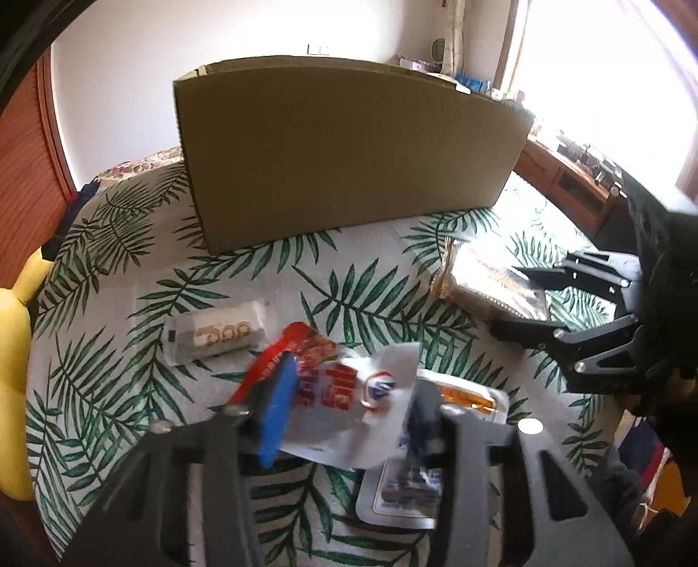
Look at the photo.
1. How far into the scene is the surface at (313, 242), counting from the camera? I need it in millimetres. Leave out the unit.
197
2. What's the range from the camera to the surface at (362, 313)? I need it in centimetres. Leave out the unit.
16.1
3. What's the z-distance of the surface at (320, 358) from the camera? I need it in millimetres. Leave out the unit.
117
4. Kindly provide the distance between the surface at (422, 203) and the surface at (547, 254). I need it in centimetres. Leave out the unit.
16.5
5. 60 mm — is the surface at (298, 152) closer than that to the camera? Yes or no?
no
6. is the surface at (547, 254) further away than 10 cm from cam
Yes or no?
yes
